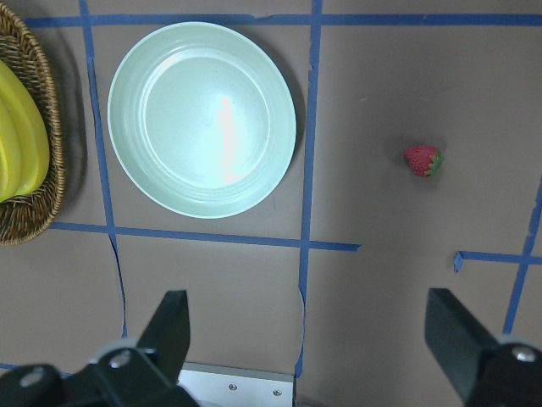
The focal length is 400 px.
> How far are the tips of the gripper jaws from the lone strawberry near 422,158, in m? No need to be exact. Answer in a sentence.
The lone strawberry near 422,158 sits 0.27 m from the gripper's fingertips.
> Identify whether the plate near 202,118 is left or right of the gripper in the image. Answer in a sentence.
In the photo, the plate near 202,118 is found to the left of the gripper.
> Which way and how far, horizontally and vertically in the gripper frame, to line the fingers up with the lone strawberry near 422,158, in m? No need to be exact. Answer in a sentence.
To line the gripper up with the lone strawberry near 422,158 in its own frame, it should move 0.12 m to the right and 0.03 m up.
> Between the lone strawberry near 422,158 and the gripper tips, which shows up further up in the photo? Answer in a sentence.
In the photo, the lone strawberry near 422,158 appears further up.
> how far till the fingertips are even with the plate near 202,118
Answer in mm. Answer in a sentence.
The gripper's remaining advance to be level with the plate near 202,118 is 274 mm.
